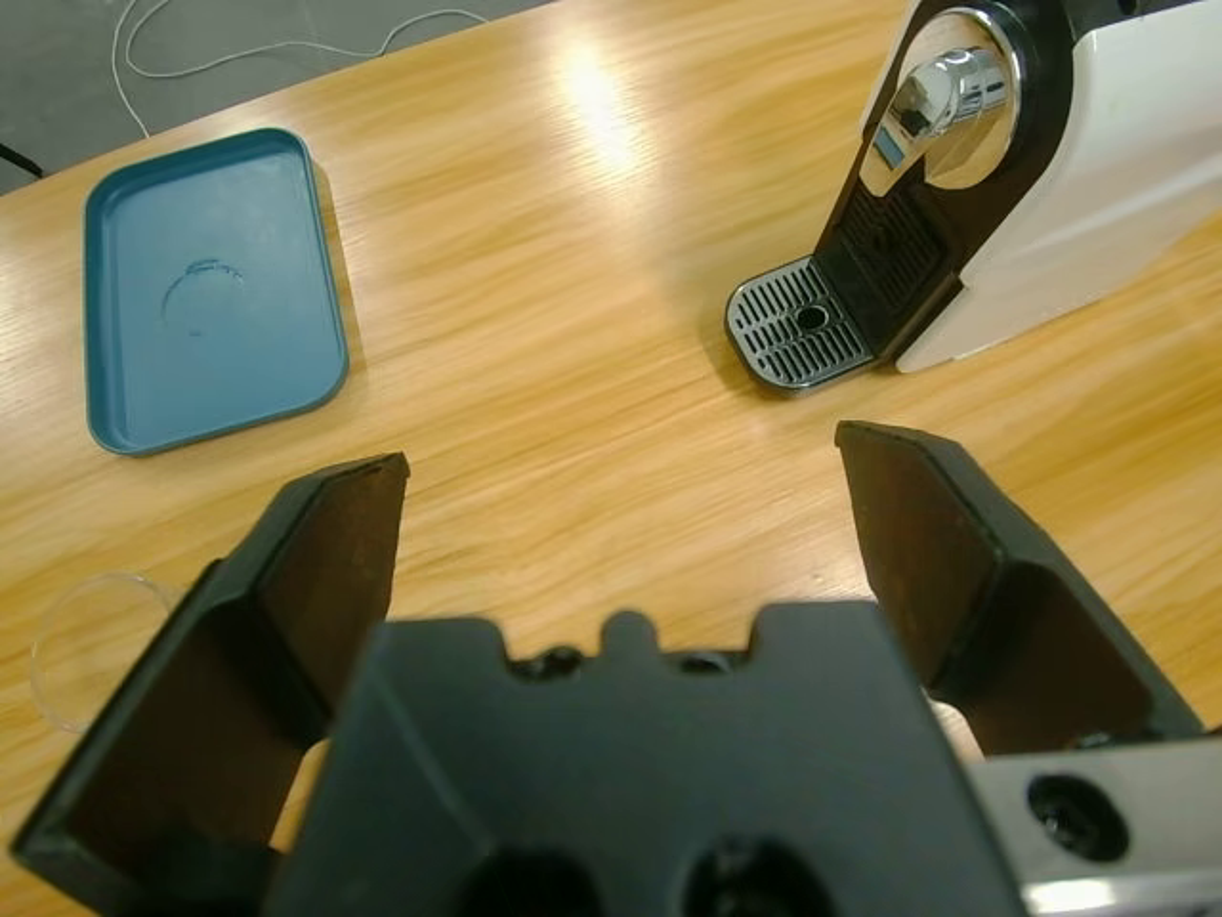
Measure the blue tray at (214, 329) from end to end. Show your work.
Actual size: about 16.9 cm
Opposite edges: (85, 313), (329, 267)
Size in pixels = sqrt((329 - 85)^2 + (313 - 267)^2) = 248 px
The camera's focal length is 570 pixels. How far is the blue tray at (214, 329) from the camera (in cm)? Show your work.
Depth = focal length * actual size / size in pixels = 570 * 16.9 / 248 = 38.8 cm
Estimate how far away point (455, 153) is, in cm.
43.1
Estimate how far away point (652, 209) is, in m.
0.417
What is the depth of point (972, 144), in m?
0.221
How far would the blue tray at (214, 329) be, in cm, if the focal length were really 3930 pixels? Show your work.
Depth = focal length * actual size / size in pixels = 3930 * 16.9 / 248 = 267.8 cm
